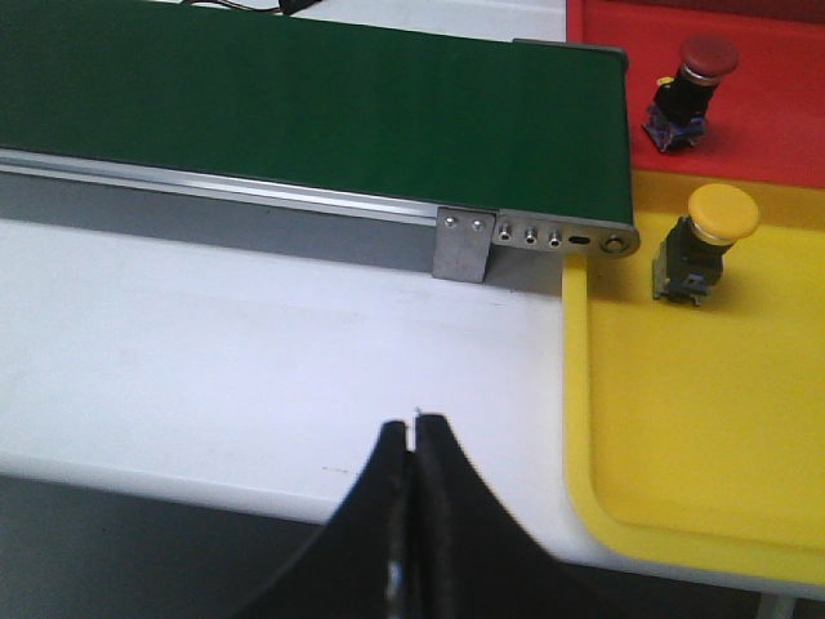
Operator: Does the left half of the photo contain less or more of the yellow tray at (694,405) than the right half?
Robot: less
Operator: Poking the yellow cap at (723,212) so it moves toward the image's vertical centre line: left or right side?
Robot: right
